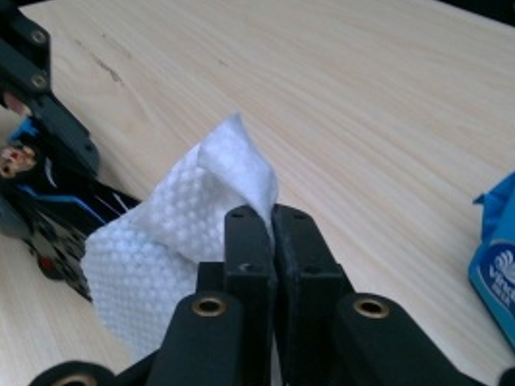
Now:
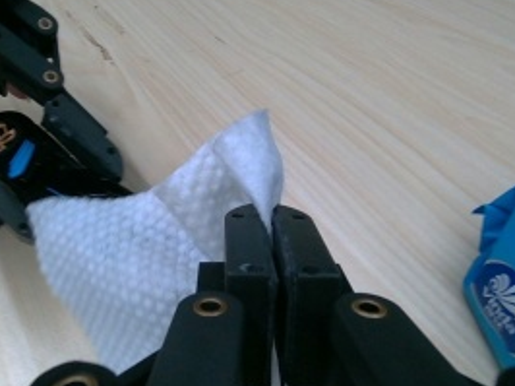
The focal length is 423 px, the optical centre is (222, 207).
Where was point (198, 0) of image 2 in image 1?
[200, 29]
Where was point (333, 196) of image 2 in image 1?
[340, 198]
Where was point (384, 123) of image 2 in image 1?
[382, 133]
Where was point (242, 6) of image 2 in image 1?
[242, 34]
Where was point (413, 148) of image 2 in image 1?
[410, 154]
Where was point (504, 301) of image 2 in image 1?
[510, 276]
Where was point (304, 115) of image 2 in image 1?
[307, 127]
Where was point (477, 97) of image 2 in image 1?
[465, 110]
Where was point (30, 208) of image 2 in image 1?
moved
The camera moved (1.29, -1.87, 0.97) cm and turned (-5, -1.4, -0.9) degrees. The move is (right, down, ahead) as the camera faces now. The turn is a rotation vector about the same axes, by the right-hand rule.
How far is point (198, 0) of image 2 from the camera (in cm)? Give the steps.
Same point in image 1: (200, 29)
Lens distortion: small
Corrected for the turn = (200, 29) rotated by (5, 1.4, 0.9) degrees = (213, -16)
Parallax in y = -16 - 0 = -16 px
Pixels from centre = -16 - 207 = -223 px
Depth = (focal length · move down - pixels from centre · move ahead) / parallax = (423 · (-1.87) - (-223) · 0.97) / (-16) = (-791.01 - (-216.31)) / (-16) = -574.7 / (-16) = 35.9 cm
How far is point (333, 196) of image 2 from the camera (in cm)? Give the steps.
Same point in image 1: (340, 198)
Lens distortion: small
Corrected for the turn = (340, 198) rotated by (5, 1.4, 0.9) degrees = (352, 163)
Parallax in y = 163 - 196 = -33 px
Pixels from centre = 163 - 207 = -44 px
Depth = (focal length · move down - pixels from centre · move ahead) / parallax = (423 · (-1.87) - (-44) · 0.97) / (-33) = (-791.01 - (-42.68)) / (-33) = -748.33 / (-33) = 22.7 cm
